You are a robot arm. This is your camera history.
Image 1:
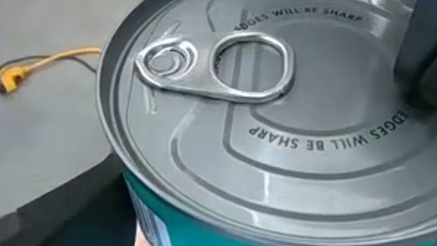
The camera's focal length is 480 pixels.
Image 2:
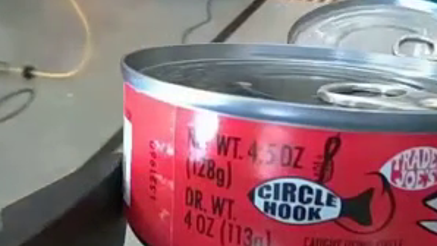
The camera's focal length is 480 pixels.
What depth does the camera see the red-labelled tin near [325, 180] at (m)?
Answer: 0.072 m.
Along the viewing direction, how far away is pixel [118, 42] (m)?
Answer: 2.494 m.
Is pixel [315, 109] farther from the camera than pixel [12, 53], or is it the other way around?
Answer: Pixel [12, 53].
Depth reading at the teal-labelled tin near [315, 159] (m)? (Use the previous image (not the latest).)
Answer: 0.074 m.
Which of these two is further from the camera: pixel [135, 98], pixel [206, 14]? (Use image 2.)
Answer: Pixel [206, 14].
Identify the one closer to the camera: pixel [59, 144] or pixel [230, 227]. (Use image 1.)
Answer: Pixel [230, 227].
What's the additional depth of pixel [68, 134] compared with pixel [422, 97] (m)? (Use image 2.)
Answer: 1.842 m.
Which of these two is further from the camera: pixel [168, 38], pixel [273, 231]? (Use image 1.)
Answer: Pixel [168, 38].
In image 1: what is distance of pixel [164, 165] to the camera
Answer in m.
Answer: 0.077 m.
